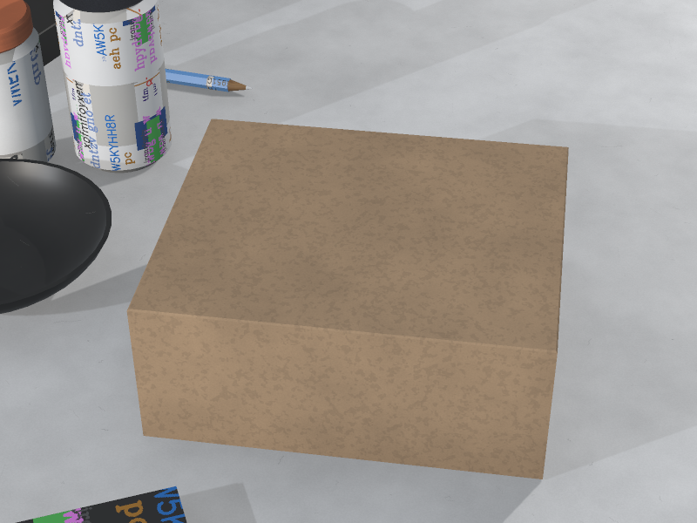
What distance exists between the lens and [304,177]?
72.6cm

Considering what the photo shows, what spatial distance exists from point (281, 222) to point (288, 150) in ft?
0.217

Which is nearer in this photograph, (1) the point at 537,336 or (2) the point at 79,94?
(1) the point at 537,336

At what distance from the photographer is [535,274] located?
2.167 ft

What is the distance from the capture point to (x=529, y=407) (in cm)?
63.9

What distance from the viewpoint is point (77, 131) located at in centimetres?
86.3

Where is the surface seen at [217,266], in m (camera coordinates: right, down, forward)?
(-0.063, 0.002, 0.666)

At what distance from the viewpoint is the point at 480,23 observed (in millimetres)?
1031

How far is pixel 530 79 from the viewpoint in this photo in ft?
3.170

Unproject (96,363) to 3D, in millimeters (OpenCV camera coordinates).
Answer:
(-134, 54, 735)

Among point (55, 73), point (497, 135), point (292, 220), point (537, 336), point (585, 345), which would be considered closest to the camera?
point (537, 336)

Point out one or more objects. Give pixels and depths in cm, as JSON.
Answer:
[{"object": "pencil", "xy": [203, 81], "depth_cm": 95.3}]

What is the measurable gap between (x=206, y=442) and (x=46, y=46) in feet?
1.327

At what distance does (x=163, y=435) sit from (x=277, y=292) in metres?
0.100

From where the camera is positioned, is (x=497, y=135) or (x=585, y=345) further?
(x=497, y=135)

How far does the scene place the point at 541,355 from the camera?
61.9 cm

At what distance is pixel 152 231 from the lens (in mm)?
828

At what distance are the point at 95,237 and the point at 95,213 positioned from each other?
1.9 cm
